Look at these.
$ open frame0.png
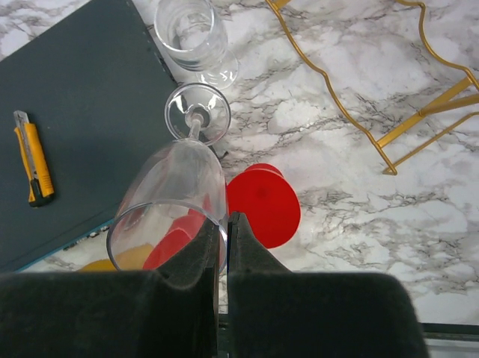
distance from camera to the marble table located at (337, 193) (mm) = 458
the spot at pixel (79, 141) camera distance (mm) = 438
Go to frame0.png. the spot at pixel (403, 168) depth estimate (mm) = 444
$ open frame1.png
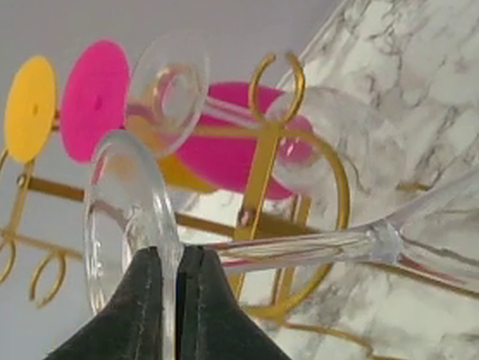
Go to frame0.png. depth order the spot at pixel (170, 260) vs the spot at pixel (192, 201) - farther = spot at pixel (192, 201)
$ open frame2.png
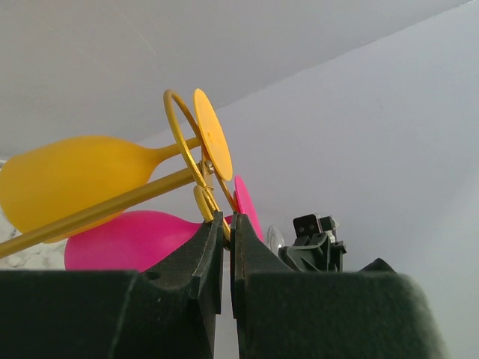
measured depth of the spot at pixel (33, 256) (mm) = 432
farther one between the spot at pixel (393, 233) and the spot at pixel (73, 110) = spot at pixel (393, 233)
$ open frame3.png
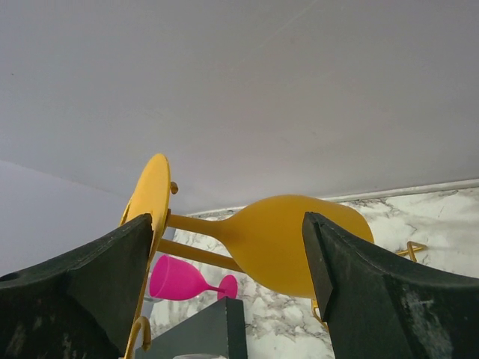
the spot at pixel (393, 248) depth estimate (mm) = 392
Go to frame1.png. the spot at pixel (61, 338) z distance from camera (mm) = 993
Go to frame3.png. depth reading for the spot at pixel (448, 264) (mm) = 334
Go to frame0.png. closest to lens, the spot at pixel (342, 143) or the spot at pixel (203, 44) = spot at pixel (203, 44)
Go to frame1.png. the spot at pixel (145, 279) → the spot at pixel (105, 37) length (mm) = 568
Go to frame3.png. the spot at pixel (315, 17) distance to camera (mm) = 211
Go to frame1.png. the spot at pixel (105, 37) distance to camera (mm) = 654
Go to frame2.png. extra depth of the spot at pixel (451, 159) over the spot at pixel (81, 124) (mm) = 90
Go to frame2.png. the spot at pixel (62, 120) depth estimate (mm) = 420
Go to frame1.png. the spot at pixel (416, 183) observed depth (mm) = 623
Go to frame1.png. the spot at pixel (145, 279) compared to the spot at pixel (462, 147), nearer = spot at pixel (145, 279)
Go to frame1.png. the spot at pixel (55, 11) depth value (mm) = 613
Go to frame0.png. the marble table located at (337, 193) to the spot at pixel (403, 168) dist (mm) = 106
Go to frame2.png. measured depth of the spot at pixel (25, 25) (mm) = 249
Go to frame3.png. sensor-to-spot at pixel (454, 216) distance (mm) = 347
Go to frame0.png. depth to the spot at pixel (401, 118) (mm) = 435
